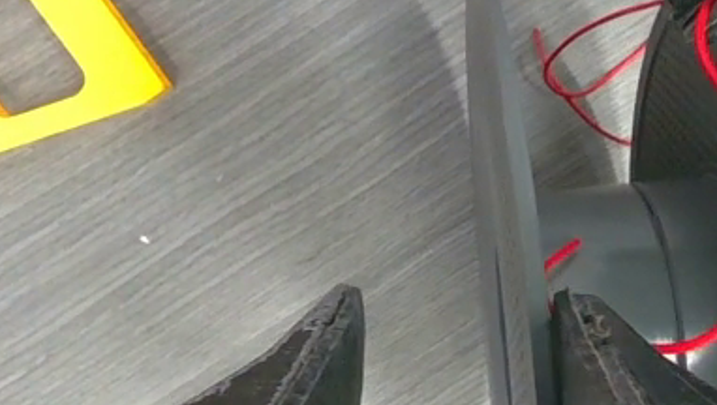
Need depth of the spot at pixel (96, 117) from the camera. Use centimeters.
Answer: 30 centimeters
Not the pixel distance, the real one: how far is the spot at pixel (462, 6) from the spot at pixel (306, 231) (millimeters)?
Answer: 106 millimeters
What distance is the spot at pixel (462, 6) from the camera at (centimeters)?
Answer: 31 centimeters
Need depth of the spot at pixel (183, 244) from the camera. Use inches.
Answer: 13 inches
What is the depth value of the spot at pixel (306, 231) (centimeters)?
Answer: 32 centimeters
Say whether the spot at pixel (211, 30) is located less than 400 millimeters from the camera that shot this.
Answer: Yes
